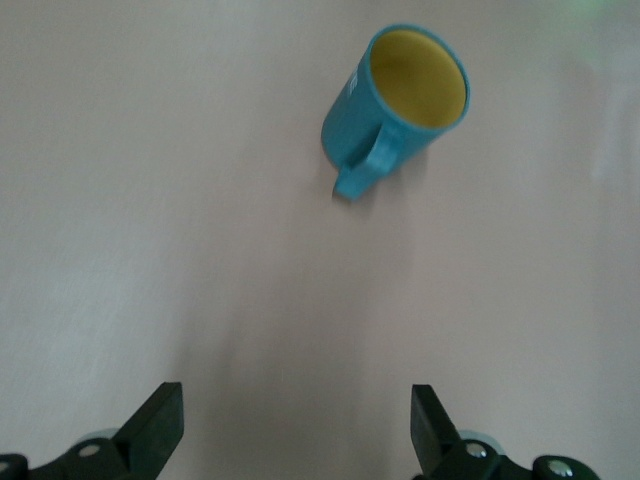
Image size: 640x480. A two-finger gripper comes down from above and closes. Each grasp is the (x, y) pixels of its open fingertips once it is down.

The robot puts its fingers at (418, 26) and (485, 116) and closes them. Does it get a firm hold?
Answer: No

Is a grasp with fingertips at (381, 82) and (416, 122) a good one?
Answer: No

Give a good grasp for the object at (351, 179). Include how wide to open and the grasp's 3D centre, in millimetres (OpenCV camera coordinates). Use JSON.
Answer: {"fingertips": [[356, 52], [428, 156]], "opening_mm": 90, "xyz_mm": [49, -99, 273]}

